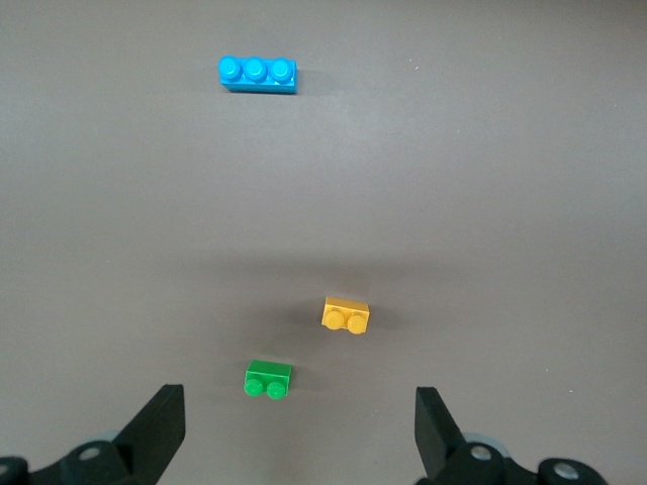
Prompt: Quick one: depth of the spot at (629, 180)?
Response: about 21 inches

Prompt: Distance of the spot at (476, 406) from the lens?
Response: about 24 inches

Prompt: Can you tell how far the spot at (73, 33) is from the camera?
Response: about 20 inches

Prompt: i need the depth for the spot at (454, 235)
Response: about 22 inches

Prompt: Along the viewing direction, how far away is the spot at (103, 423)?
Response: about 24 inches

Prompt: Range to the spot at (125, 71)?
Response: about 21 inches

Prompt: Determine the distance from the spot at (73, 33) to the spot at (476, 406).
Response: about 31 inches

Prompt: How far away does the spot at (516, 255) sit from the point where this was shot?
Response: about 22 inches

